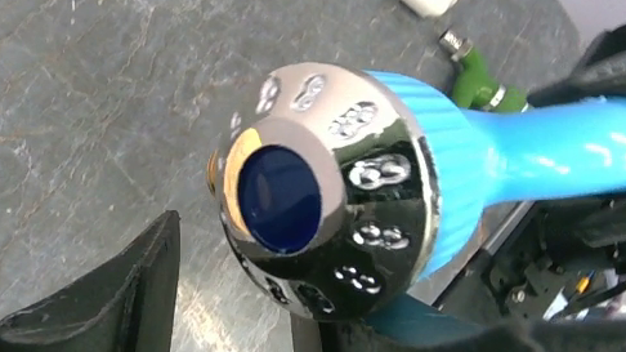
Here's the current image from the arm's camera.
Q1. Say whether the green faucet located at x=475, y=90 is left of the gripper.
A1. No

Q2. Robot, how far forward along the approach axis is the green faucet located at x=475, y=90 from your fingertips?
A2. 0.269 meters

